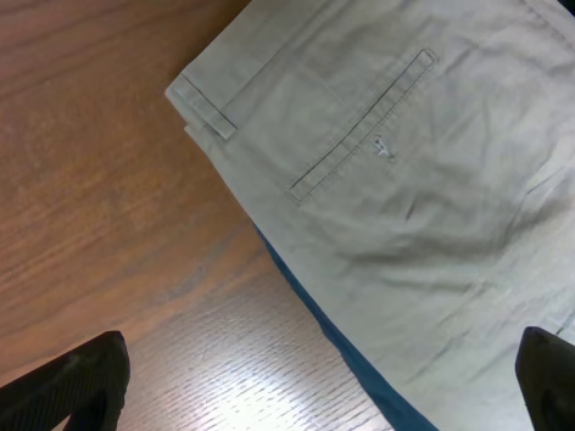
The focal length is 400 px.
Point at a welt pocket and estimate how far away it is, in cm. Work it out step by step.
Position in the image: (424, 60)
Edges: (295, 197), (432, 54)
Span in the image = √((432 − 295)² + (197 − 54)²) = 198 px
Physical span ≈ 13.6 cm
Distance from the camera = focal length × physical span ÷ span in the image = 400 × 13.6 ÷ 198 = 27.5 cm
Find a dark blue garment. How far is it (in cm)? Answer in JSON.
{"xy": [402, 420], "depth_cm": 31.0}
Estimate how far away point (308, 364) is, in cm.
30.7
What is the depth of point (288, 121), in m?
0.267
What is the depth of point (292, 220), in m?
0.273
